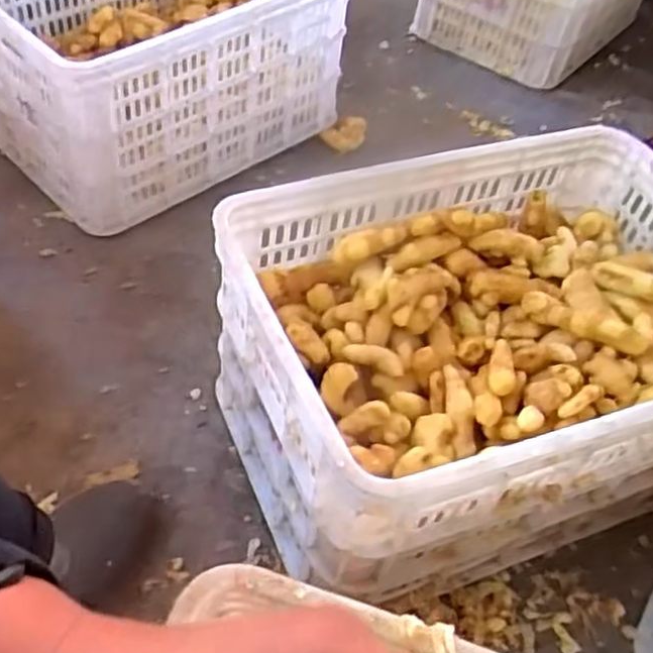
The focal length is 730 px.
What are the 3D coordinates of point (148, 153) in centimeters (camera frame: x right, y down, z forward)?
(-25.8, -25.1, 103.4)

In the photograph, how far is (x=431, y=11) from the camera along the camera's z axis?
153.5cm

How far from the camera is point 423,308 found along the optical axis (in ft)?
2.583

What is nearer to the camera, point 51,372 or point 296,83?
point 51,372

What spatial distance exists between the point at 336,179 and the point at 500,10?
0.862m

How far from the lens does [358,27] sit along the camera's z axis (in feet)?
6.429

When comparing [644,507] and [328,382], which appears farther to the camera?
[644,507]

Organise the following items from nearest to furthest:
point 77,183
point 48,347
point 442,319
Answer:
point 442,319 < point 48,347 < point 77,183

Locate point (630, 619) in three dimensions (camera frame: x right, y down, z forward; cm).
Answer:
(31.0, 29.9, 79.0)

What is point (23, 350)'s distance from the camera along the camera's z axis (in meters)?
0.915

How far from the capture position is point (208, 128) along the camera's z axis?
1102mm

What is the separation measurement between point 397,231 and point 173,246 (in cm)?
39.3

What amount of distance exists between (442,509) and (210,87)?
70.4cm

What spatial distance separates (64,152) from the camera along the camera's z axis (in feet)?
3.313

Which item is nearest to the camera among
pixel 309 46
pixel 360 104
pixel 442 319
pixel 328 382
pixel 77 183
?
pixel 328 382

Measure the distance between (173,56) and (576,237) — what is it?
56.7 centimetres

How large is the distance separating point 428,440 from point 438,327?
14.7 cm

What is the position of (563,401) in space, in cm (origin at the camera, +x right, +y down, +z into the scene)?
(22.0, 6.9, 70.2)

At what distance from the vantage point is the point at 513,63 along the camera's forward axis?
1483mm

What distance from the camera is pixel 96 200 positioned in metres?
1.034

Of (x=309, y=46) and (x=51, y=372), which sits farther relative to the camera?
(x=309, y=46)

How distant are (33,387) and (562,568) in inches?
25.50

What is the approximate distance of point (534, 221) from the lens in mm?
910
